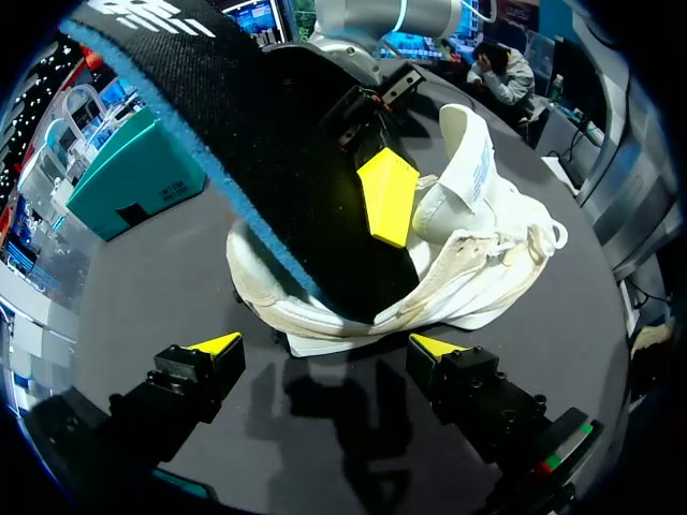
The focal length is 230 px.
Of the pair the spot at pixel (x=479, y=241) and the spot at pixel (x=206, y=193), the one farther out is the spot at pixel (x=206, y=193).
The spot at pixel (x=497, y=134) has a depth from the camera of 30.4cm.
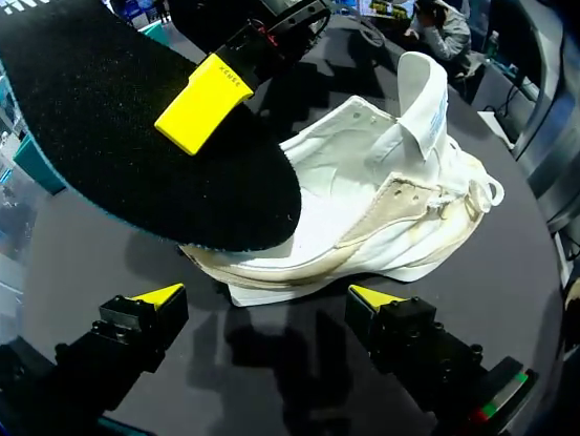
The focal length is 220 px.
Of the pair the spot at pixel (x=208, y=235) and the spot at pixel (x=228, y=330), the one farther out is the spot at pixel (x=228, y=330).
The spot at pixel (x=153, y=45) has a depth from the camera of 6.2cm.
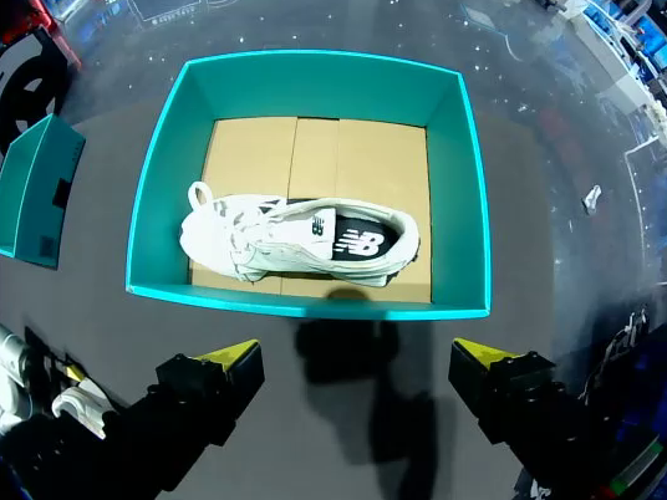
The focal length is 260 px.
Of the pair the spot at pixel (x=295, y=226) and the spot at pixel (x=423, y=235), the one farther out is the spot at pixel (x=423, y=235).
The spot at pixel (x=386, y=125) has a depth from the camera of 38.7cm.
